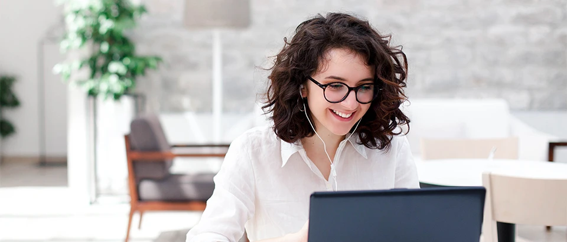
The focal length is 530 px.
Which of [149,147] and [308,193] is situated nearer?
[308,193]

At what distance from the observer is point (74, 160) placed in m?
4.74

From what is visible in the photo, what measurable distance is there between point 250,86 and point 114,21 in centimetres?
139

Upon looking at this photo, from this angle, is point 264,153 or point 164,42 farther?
point 164,42

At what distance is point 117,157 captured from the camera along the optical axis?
16.1 feet

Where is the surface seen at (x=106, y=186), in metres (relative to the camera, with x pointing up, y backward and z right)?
(-0.61, -4.93, -1.65)

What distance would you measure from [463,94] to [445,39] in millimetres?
556

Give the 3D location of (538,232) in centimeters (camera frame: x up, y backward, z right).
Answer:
(-78, -371, 179)

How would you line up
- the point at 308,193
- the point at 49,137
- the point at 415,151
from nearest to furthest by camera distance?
the point at 308,193 < the point at 415,151 < the point at 49,137

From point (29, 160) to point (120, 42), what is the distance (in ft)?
11.6

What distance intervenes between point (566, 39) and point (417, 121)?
1.72 metres

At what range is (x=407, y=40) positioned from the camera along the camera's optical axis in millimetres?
5074

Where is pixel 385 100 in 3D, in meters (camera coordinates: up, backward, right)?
(0.05, -1.19, 0.23)

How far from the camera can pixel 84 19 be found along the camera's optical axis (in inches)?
182

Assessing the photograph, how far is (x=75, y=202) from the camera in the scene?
4684 millimetres

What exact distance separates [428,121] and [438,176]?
102 inches

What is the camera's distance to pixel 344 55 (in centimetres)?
116

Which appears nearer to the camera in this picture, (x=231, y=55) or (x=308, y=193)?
(x=308, y=193)

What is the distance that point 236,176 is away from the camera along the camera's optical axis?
122cm

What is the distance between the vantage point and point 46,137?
7.31 metres

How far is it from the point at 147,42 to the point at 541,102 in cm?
383

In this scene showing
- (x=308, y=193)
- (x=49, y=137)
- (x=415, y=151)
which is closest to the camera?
(x=308, y=193)

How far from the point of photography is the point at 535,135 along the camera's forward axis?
14.0ft
